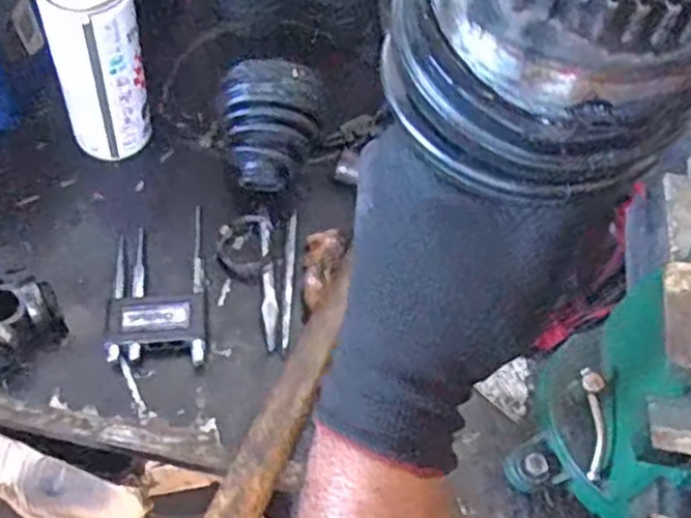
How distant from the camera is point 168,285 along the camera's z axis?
0.569 m

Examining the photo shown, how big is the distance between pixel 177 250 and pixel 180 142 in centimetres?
11.8

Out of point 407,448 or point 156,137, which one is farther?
point 156,137

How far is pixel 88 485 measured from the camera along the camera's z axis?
2.463 feet

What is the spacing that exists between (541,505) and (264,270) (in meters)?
0.260

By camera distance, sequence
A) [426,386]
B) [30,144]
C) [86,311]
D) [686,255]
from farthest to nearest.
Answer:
[30,144] → [86,311] → [686,255] → [426,386]

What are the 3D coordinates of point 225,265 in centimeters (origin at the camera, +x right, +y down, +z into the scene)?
(-9.5, 0.5, 59.1)

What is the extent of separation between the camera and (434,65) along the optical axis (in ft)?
0.679

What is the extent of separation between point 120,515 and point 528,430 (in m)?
0.450

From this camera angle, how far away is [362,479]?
25.6 cm

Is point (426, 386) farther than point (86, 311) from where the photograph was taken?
No

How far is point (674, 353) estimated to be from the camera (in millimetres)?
443

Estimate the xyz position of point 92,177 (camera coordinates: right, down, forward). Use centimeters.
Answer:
(-21.7, -7.0, 63.5)

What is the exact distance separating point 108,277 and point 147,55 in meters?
0.258

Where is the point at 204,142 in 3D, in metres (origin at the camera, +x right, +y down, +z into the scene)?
(-0.125, -0.104, 0.662)

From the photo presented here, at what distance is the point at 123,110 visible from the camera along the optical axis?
606 mm

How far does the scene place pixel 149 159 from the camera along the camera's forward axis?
64.9cm

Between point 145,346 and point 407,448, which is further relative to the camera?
point 145,346

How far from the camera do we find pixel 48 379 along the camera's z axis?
0.523 metres

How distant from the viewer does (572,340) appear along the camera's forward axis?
54.9 cm

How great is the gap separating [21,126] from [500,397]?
451 millimetres

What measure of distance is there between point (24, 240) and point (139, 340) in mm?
144

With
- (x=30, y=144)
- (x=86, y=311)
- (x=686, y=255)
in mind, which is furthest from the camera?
(x=30, y=144)
